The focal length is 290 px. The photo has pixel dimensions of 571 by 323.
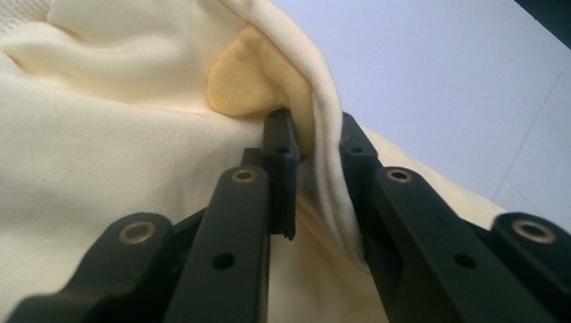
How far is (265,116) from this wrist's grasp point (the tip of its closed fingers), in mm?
18

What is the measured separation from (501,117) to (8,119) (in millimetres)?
279

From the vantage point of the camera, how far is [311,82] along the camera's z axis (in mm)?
99

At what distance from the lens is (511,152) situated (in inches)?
7.88

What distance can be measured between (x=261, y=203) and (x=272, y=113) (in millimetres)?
52

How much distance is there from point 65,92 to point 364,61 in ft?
0.531

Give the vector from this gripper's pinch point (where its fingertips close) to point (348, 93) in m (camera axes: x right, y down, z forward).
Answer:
(0.032, -0.036, 0.065)

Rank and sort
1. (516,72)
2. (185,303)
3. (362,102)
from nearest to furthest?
(185,303) < (362,102) < (516,72)

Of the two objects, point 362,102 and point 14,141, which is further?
point 362,102

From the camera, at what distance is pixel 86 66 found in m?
0.110

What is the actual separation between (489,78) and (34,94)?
28.7 centimetres

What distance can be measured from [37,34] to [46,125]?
0.122 ft

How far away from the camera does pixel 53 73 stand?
0.109 metres

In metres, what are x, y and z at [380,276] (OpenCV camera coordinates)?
(0.025, 0.030, 0.075)

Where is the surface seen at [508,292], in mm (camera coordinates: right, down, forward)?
(35, 21, 46)

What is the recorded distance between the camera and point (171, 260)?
6.3 centimetres

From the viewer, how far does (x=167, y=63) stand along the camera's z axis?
0.377 ft

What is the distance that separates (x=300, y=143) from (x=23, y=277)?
3.73 inches

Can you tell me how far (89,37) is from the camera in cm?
11.3

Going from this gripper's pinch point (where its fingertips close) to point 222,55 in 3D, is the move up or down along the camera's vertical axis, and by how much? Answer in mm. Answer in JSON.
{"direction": "up", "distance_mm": 37}

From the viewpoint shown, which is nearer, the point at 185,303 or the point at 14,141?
the point at 185,303

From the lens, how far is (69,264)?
91 mm

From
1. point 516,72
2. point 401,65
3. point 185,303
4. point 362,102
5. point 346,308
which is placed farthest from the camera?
point 516,72

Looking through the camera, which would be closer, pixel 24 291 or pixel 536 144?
pixel 24 291

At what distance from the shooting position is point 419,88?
0.198 metres

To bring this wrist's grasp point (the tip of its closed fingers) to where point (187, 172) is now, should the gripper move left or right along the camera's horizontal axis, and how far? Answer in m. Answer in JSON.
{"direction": "left", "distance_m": 0.042}

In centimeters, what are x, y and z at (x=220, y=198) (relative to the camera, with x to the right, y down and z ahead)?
(-1.6, 0.9, 7.1)
